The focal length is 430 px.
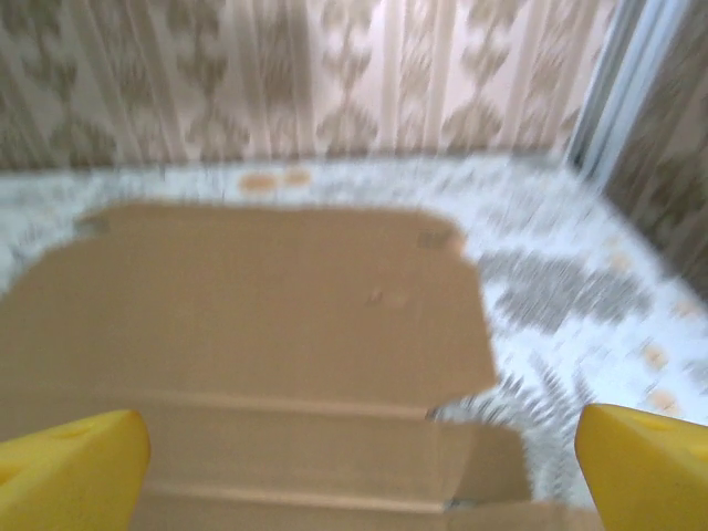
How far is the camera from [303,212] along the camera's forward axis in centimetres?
40.6

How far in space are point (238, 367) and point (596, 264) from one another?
293 millimetres

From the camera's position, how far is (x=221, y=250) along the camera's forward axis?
365mm

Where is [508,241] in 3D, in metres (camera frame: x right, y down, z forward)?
(0.132, -0.020, 0.377)

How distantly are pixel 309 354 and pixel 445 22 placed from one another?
0.341 meters

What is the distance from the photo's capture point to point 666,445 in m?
0.070

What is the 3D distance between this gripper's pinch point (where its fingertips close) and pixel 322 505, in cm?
15.2

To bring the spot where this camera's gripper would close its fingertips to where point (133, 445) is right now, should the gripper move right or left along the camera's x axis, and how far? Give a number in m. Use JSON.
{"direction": "left", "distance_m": 0.048}

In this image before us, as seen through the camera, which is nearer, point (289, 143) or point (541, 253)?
point (541, 253)

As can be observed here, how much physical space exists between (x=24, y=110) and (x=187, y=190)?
0.599ft

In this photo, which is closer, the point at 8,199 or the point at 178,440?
the point at 178,440

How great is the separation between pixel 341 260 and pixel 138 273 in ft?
0.532

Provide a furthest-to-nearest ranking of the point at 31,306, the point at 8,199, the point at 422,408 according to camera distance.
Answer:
the point at 8,199, the point at 31,306, the point at 422,408

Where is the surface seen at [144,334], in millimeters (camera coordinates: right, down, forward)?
(-147, 48, 297)

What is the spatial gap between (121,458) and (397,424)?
18.8 centimetres

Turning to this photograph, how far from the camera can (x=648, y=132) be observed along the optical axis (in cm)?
43.5

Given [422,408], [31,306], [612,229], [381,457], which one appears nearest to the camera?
[381,457]

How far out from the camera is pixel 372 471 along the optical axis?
230mm

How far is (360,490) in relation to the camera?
0.223m

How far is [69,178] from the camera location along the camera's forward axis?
0.450m

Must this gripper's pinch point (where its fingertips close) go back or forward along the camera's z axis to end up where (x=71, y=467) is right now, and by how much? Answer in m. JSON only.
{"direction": "back", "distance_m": 0.023}

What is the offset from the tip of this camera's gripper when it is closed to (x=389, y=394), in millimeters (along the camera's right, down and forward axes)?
(19, 44, 171)

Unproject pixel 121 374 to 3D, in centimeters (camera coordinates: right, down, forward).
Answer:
(-15.1, 7.0, 27.3)

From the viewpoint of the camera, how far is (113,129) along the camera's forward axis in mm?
451

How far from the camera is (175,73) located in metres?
0.421

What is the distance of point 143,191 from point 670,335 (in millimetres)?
472

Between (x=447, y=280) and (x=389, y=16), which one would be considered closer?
(x=447, y=280)
